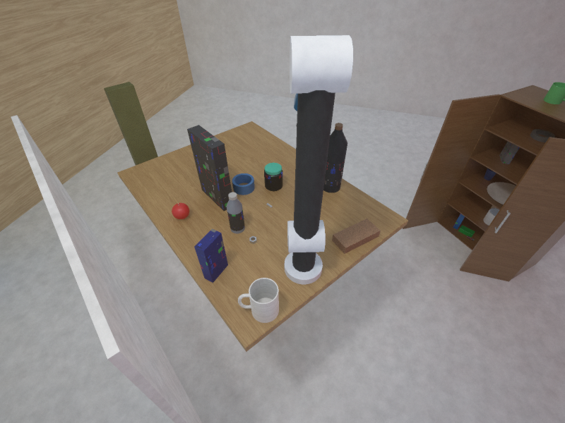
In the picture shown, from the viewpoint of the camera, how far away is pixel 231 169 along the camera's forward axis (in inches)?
59.06

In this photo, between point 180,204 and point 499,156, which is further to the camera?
point 499,156

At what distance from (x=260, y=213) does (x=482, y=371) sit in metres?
1.470

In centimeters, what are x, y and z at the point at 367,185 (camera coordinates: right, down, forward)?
(76.6, -23.9, 275.4)

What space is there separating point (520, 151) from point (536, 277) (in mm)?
845

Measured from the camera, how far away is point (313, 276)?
1.014 m

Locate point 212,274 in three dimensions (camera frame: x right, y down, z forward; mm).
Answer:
(-232, 209, 1011)

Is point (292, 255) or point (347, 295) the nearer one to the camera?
point (292, 255)

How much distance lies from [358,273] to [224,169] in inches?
51.55

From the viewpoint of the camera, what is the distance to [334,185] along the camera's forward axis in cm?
134.2

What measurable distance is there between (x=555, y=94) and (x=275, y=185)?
61.29 inches

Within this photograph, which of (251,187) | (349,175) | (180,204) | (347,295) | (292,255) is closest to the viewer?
(292,255)

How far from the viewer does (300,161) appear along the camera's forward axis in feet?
2.366

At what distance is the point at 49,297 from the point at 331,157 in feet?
6.511

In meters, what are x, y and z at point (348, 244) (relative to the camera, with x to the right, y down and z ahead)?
(0.239, 0.121, 1.108)

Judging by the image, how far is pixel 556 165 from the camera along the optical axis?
1444mm

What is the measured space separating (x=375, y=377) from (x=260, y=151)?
1338 mm

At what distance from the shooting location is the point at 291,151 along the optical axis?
1614mm

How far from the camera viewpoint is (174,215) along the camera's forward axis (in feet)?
4.007

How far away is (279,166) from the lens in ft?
4.392

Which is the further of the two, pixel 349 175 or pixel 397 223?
pixel 349 175

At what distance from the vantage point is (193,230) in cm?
120.9

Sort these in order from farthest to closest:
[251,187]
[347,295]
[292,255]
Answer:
[347,295], [251,187], [292,255]
